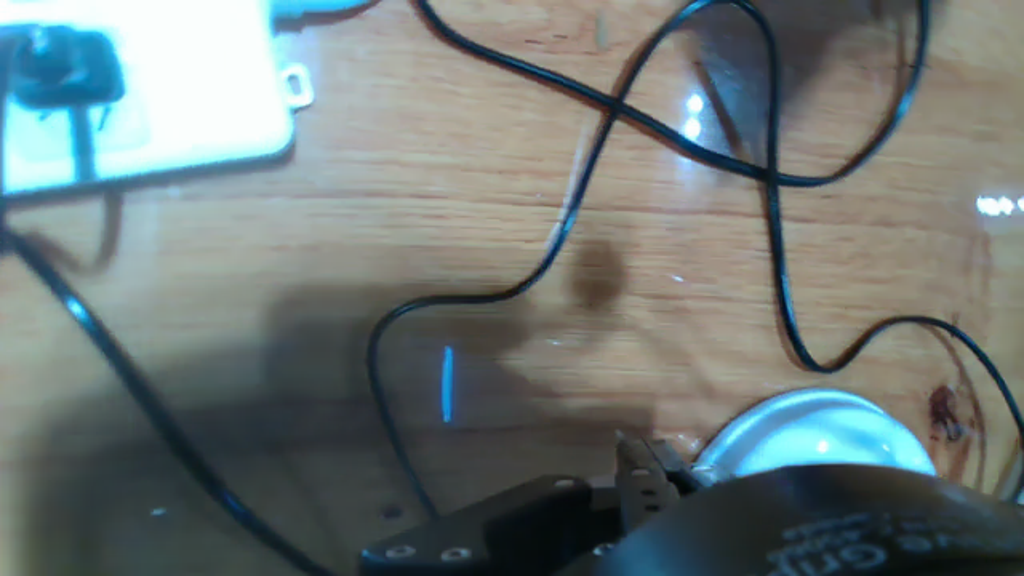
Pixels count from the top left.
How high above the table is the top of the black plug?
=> about 4.1 cm
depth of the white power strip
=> about 21.2 cm
